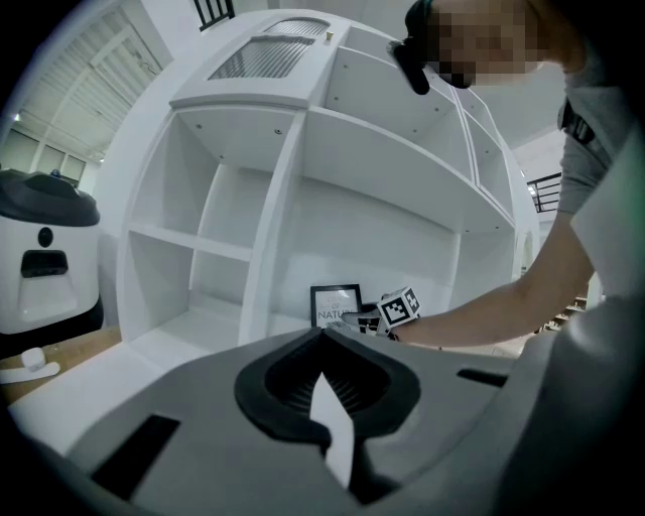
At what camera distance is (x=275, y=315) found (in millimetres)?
457

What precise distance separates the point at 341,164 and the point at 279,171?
20.5 cm

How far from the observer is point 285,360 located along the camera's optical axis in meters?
0.07

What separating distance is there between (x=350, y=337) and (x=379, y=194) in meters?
0.44

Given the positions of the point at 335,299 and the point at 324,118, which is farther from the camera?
the point at 335,299

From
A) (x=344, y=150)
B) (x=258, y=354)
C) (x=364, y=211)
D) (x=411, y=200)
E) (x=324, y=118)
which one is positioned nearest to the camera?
(x=258, y=354)

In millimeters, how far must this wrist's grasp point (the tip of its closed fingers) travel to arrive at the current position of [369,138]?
297

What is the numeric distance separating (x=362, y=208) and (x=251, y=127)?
1.242 feet

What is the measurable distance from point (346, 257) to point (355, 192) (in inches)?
8.45

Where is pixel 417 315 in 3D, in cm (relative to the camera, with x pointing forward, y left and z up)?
(31.1, -22.5, -14.0)

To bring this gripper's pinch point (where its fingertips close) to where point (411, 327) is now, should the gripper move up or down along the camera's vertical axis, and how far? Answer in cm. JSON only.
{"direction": "down", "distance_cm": 10.6}

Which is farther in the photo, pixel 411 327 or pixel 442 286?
pixel 442 286

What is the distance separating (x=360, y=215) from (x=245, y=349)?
0.48 m

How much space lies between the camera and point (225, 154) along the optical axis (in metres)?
0.31

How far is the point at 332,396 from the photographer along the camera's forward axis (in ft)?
1.08

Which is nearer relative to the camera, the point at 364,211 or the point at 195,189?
the point at 195,189

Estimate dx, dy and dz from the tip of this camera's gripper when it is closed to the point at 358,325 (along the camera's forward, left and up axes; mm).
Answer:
(281, -90, -135)

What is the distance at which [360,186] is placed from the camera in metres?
0.41

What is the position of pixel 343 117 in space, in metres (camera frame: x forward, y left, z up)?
(0.194, -0.033, 0.226)

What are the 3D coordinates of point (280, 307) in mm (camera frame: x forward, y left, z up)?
(467, 135, -166)

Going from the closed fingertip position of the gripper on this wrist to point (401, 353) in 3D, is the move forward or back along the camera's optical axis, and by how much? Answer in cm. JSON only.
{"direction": "back", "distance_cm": 4.3}

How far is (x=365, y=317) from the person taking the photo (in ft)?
1.21

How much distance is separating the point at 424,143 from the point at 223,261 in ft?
2.58

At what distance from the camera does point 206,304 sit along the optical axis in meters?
0.40

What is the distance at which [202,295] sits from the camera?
0.40 m

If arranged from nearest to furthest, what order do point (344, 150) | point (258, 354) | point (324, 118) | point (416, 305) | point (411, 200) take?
point (258, 354) < point (324, 118) < point (344, 150) < point (416, 305) < point (411, 200)

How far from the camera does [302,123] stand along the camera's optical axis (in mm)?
189
